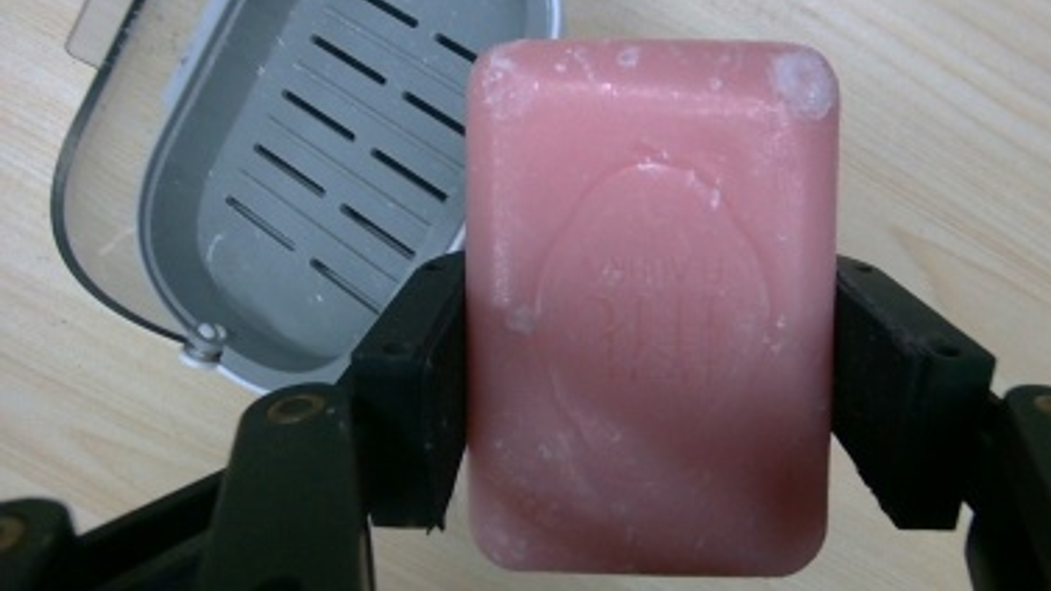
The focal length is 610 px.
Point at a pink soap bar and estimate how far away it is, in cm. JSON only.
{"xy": [648, 299], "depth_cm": 7.8}
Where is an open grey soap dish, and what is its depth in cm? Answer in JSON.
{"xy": [319, 132], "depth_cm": 15.7}
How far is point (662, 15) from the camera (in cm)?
18.5
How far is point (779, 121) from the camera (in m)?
0.075
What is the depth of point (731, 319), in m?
0.078
